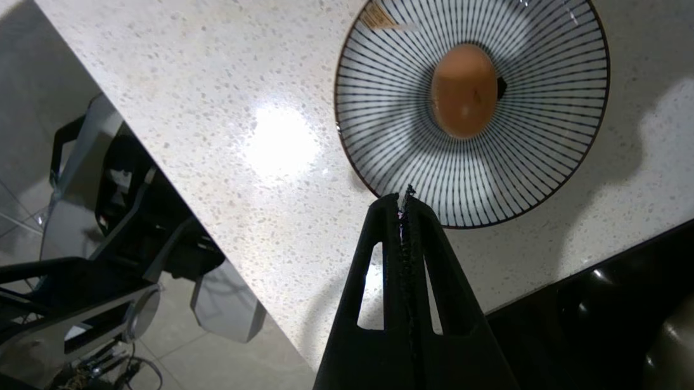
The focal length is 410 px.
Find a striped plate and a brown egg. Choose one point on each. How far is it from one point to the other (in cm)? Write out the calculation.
Striped plate: at (483, 178), depth ≈ 31.8 cm
Brown egg: at (463, 81), depth ≈ 26.0 cm
Offset in the image plane ≈ 6.2 cm
Depth offset = 31.8 - 26.0 = 5.8 cm
Straight-line distance = √(offset in the image plane² + depth offset²) = √(6.2² + 5.8²) = 8.5 cm
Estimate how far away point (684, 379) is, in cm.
29.2
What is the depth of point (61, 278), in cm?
74.1
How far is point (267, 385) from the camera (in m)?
1.33
